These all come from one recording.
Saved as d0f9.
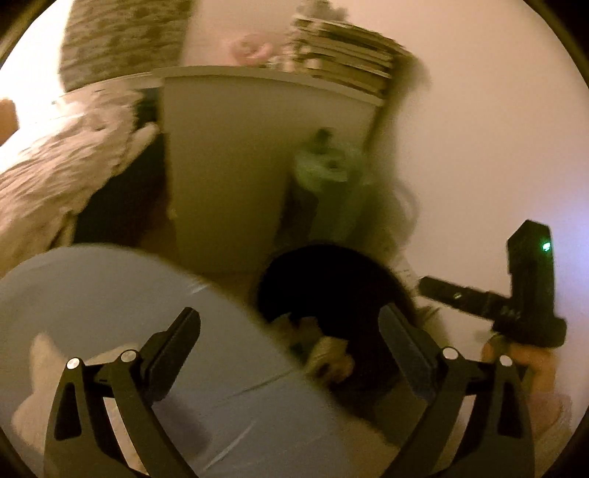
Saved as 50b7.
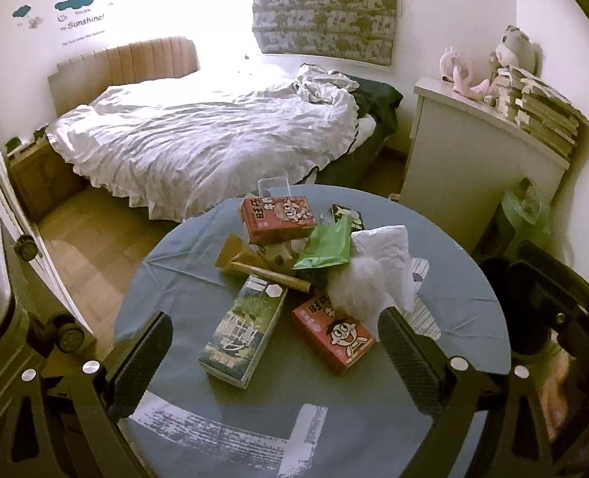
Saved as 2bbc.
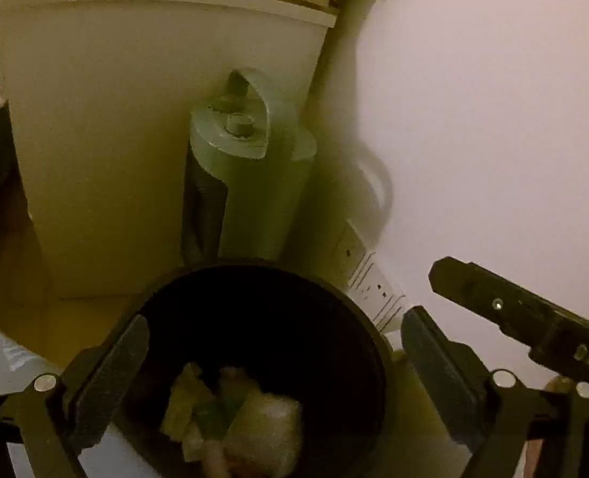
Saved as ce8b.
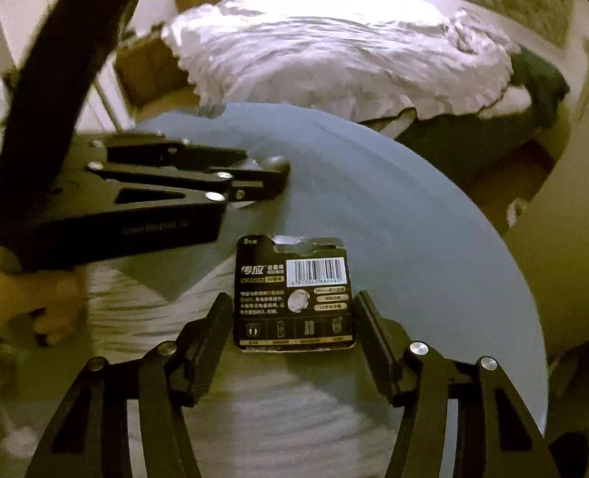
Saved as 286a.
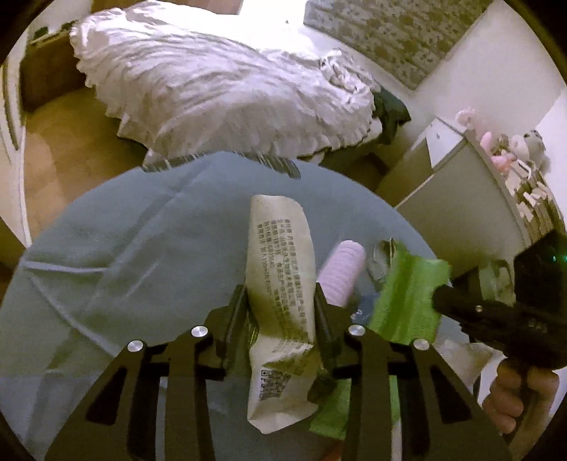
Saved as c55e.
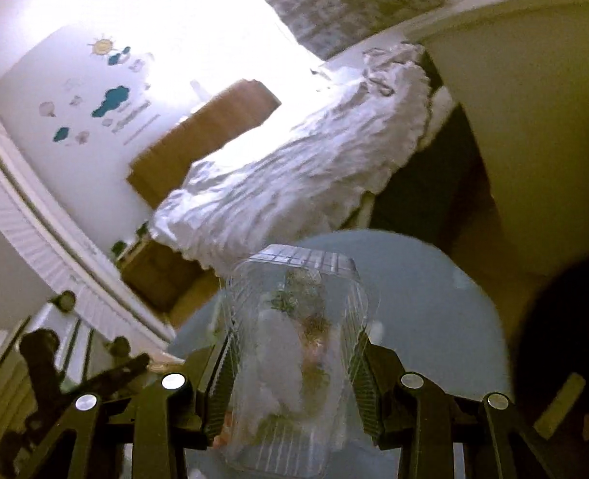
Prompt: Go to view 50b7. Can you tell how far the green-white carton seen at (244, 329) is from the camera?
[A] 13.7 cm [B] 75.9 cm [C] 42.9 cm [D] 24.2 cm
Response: [D] 24.2 cm

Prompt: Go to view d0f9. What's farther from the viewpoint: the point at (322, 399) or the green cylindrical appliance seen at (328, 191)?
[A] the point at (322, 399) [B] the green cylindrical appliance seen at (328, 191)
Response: [B] the green cylindrical appliance seen at (328, 191)

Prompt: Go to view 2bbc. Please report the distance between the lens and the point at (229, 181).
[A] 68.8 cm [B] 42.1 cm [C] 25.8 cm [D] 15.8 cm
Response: [B] 42.1 cm

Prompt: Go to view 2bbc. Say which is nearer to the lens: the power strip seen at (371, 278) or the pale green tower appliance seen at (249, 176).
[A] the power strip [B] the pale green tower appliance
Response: [B] the pale green tower appliance

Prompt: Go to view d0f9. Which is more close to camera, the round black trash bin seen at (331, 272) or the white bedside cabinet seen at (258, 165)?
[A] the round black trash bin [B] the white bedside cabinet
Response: [A] the round black trash bin

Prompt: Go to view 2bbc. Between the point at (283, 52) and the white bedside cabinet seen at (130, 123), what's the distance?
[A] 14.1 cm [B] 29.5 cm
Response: [B] 29.5 cm

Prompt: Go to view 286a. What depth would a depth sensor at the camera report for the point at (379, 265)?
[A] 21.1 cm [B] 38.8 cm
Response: [A] 21.1 cm

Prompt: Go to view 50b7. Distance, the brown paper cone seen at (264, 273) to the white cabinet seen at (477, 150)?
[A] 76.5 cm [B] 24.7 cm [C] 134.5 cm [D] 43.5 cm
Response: [A] 76.5 cm

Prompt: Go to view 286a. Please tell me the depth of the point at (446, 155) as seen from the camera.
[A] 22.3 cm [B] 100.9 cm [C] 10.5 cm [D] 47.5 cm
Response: [D] 47.5 cm

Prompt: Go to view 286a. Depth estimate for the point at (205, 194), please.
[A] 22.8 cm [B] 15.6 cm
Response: [B] 15.6 cm

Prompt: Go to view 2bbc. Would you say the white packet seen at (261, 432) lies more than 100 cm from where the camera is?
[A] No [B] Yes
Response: [A] No

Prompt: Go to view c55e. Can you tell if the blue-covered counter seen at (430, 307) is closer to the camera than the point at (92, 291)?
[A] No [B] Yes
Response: [B] Yes

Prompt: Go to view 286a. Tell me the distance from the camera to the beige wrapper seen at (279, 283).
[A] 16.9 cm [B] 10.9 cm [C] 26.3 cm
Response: [B] 10.9 cm

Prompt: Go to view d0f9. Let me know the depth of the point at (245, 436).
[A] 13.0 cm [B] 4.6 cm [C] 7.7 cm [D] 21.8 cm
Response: [A] 13.0 cm

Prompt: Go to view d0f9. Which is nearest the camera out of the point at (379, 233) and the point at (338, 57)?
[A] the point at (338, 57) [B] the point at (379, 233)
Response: [A] the point at (338, 57)

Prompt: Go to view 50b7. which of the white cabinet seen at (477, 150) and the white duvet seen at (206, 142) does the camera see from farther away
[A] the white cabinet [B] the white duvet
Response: [B] the white duvet

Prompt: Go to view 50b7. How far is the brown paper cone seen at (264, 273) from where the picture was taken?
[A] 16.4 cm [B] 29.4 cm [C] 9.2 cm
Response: [B] 29.4 cm

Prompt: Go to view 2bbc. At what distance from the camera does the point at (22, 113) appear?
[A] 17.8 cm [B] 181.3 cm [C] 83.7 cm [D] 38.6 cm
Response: [D] 38.6 cm

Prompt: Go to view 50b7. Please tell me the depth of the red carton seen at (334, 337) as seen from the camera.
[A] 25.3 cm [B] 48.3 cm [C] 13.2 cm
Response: [A] 25.3 cm

